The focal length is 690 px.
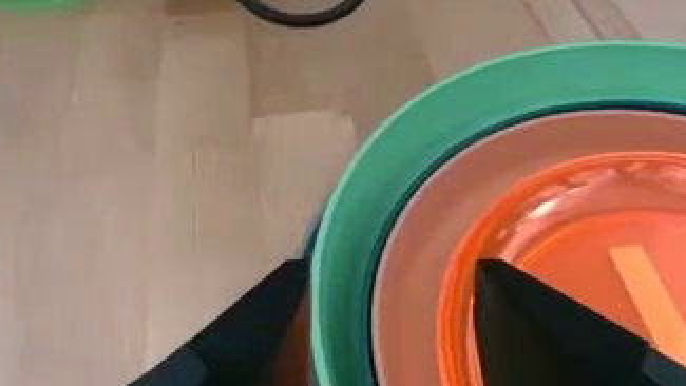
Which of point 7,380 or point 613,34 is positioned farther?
point 613,34

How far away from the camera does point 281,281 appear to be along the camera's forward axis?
3.71 inches

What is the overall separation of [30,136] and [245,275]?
142 millimetres

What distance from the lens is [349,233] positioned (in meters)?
0.233

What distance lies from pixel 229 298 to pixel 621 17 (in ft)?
0.885

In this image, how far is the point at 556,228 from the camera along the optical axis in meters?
0.239

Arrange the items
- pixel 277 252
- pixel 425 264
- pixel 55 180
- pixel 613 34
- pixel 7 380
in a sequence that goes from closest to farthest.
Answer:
pixel 425 264
pixel 7 380
pixel 277 252
pixel 55 180
pixel 613 34

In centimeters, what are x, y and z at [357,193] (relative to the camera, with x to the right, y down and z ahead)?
(0.5, 0.0, 24.3)

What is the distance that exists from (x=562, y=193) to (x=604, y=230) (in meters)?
0.019

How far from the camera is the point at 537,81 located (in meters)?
0.279

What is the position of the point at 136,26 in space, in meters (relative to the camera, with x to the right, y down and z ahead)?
(-0.120, -0.097, 0.389)

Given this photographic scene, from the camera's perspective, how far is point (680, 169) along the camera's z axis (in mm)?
246

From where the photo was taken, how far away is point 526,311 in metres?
0.085

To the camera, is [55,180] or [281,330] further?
[55,180]

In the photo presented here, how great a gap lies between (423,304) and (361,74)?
169mm

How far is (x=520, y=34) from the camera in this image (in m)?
0.373

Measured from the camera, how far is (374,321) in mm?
206

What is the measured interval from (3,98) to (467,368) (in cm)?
27.7

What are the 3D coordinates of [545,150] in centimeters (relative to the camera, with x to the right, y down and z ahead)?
(7.3, -1.6, 25.0)

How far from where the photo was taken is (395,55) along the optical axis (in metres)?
0.363

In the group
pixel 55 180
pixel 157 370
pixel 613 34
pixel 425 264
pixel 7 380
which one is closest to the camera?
pixel 157 370

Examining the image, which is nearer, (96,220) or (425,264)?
(425,264)

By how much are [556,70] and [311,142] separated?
0.371ft
